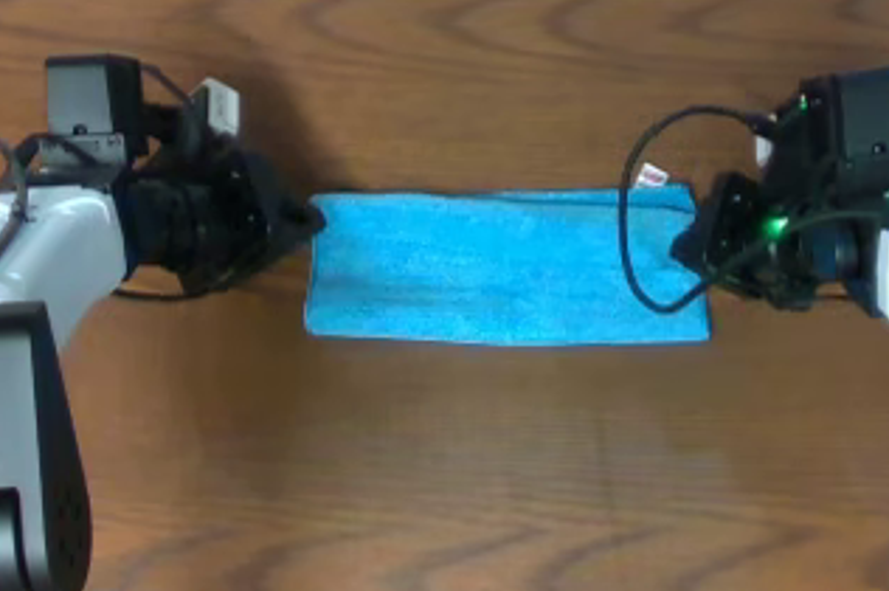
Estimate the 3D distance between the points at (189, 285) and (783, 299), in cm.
40.7
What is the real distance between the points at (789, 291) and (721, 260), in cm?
6.3
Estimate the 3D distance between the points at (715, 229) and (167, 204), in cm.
35.0
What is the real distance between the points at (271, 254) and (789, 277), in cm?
34.4
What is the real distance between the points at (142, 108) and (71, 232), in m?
0.181
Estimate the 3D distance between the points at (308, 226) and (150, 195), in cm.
18.3
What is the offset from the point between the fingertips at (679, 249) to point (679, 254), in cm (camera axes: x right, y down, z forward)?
-0.2, 0.5, -1.4
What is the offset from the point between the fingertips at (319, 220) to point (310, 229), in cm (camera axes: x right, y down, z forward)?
-0.3, 0.9, -2.0
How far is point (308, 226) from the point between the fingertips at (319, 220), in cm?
2.3
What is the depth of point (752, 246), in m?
0.833
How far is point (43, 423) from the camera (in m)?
0.513
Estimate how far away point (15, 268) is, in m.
0.581
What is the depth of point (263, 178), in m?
0.852
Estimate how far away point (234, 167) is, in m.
0.850
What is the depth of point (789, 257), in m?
0.808
